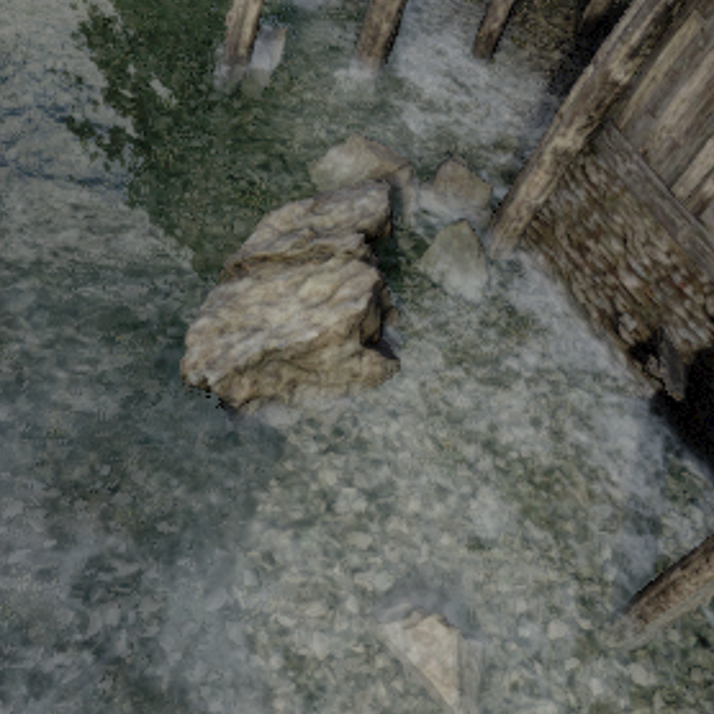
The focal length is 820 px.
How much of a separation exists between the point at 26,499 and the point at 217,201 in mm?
4776

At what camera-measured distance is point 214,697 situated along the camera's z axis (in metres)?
8.03

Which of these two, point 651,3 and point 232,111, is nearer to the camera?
point 651,3

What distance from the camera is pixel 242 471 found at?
9.41 metres

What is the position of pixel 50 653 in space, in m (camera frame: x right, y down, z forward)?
(-2.64, 2.57, 8.03)

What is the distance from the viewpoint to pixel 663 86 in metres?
8.95

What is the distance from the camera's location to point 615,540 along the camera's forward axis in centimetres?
960

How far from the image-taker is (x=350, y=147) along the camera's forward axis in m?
12.1

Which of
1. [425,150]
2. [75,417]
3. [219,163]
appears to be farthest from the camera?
[425,150]

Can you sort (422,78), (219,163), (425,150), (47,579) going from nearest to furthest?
(47,579)
(219,163)
(425,150)
(422,78)

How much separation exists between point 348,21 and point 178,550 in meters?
10.3

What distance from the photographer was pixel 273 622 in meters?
8.53

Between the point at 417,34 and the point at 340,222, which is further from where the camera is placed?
the point at 417,34

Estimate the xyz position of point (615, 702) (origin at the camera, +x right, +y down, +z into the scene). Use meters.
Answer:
(2.71, 3.51, 8.58)

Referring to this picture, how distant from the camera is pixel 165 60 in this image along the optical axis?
13.3 m

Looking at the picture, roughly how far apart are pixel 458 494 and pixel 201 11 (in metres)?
9.70

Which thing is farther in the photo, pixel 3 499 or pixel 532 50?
pixel 532 50

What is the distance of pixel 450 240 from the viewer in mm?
11246

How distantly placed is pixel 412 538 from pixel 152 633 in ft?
9.02

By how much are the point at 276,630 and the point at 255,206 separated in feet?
19.0

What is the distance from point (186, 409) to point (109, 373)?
964 millimetres

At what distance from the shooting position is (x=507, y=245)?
1172 centimetres

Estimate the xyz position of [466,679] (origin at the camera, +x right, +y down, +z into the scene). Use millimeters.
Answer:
(1108, 3050, 8179)
